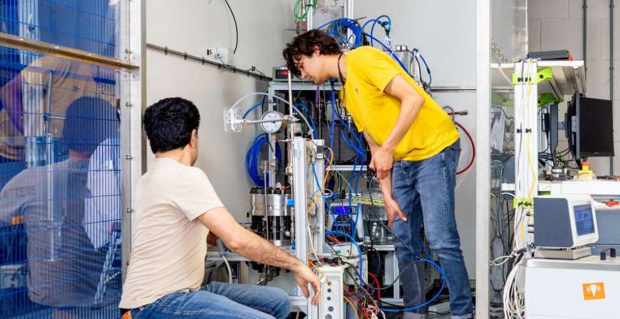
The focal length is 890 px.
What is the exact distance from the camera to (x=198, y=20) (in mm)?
4677

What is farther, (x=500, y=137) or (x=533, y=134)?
(x=500, y=137)

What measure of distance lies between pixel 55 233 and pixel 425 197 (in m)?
1.52

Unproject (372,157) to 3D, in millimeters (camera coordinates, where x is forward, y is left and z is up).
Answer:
(4183, -297, 10)

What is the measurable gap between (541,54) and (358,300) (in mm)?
1378

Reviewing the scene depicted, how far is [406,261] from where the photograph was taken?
13.4ft

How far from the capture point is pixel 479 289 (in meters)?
3.24

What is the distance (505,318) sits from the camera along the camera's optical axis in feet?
10.8

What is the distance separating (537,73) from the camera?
3451 millimetres

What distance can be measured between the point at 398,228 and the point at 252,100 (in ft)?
5.74

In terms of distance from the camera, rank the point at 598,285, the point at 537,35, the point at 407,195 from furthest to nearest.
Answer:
the point at 537,35 > the point at 407,195 > the point at 598,285

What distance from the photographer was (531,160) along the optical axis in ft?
11.1

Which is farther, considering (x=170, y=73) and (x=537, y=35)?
(x=537, y=35)

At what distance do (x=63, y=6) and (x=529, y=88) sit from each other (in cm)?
171

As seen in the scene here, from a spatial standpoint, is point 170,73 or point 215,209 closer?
point 215,209

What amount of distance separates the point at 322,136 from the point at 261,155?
17.2 inches

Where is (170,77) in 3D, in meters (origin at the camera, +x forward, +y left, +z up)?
(4.36, 0.65, 0.38)

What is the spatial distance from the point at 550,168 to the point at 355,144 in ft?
4.88

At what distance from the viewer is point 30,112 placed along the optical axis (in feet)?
9.72

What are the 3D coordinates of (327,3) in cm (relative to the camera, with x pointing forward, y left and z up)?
(621, -13, 106)

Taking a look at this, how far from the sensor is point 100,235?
10.8 feet

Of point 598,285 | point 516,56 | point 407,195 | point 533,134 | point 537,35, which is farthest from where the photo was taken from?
point 537,35

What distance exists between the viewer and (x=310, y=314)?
11.7 feet
